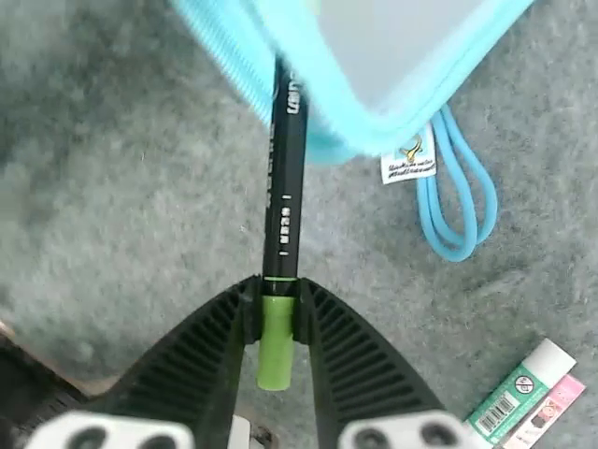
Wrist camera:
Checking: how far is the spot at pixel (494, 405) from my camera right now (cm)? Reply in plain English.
Relative to the camera, the spot at pixel (494, 405) sits at a depth of 25.4 cm.

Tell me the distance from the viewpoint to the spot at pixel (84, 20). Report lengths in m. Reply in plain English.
From where the picture was taken, the spot at pixel (84, 20) is about 0.197 m away.

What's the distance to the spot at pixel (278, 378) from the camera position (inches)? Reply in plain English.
The spot at pixel (278, 378) is at a depth of 5.3 in.

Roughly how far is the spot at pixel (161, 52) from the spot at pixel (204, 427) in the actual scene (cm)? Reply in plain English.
The direct distance between the spot at pixel (161, 52) and the spot at pixel (204, 427) works out to 17.9 cm.

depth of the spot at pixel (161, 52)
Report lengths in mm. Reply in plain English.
Seen from the camera, the spot at pixel (161, 52) lies at a depth of 203 mm.

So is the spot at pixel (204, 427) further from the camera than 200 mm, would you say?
No

